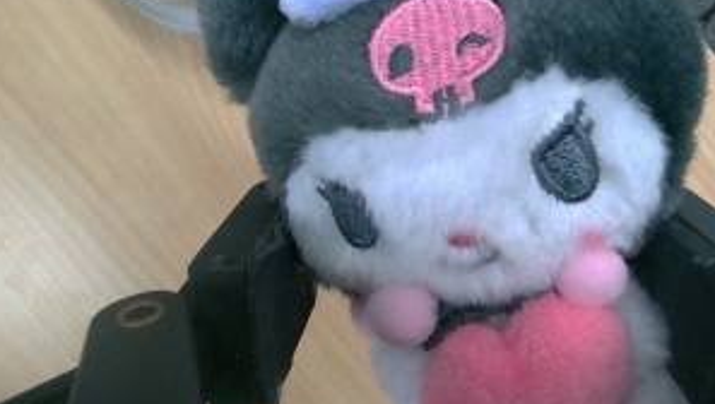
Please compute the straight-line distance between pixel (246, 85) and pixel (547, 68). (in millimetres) Approximately 43 mm.
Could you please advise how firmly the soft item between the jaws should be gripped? Gently, without squashing it.
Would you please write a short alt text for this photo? A black and white plush character with a pink skull on its forehead sits between black gripper jaws, holding a pink heart.
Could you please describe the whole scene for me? A fuzzy black and white plush toy with a pink heart is seen up close between the black jaws of a gripper. Behind it is a light wood-grain surface, and part of a clear, rounded object shows at the top edge.
